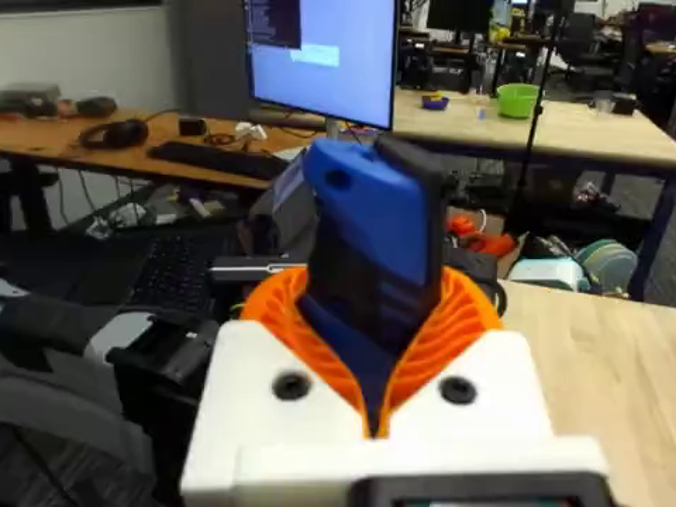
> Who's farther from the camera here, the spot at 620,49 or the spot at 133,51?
spot at 620,49
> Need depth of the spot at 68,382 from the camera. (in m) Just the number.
0.41
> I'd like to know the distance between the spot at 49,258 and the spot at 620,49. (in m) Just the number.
5.47
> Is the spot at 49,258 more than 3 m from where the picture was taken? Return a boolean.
false
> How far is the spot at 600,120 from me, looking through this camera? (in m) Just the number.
2.46
